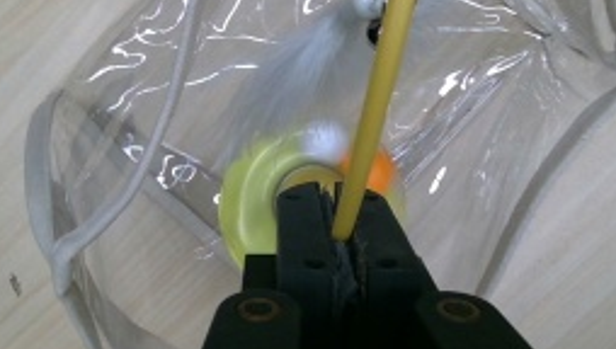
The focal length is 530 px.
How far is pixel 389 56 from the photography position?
0.09 meters

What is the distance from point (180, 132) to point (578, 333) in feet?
0.95

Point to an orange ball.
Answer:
(381, 168)

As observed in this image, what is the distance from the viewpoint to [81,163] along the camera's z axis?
0.34 m

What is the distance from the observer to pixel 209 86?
33.8cm

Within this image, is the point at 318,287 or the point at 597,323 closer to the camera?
the point at 318,287

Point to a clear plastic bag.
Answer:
[132, 93]

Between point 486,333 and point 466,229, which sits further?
point 466,229

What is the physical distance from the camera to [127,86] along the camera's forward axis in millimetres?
336

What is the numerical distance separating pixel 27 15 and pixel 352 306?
13.25 inches

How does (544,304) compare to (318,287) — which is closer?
(318,287)

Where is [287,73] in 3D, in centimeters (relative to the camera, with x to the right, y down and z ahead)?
(-1.4, -6.3, 33.6)

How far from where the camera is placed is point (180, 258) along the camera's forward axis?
340 millimetres

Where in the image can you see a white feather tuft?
[301, 49]

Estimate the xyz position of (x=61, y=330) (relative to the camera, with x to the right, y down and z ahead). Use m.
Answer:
(-0.166, 0.105, 0.340)

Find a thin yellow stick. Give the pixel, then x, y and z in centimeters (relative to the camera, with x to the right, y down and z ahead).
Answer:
[386, 66], at (1.3, -1.7, 8.7)

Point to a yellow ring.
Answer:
[253,185]

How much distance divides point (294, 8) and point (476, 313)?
29.4 centimetres

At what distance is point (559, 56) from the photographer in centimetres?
34.2

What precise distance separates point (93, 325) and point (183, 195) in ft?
0.53

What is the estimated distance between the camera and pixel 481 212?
1.126 feet

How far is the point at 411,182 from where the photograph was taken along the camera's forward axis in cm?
34.1
